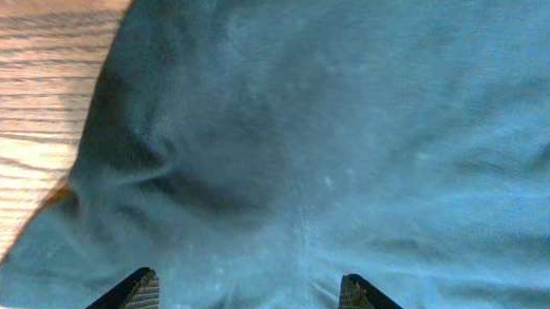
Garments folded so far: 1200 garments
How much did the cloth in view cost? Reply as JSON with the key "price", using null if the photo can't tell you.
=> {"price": null}
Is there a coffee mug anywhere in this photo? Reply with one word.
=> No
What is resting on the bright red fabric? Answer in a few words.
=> The fabric is blue, not red.
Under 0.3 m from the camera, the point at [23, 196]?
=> yes
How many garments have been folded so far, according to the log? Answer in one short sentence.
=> So far, 1200 garments have been folded.
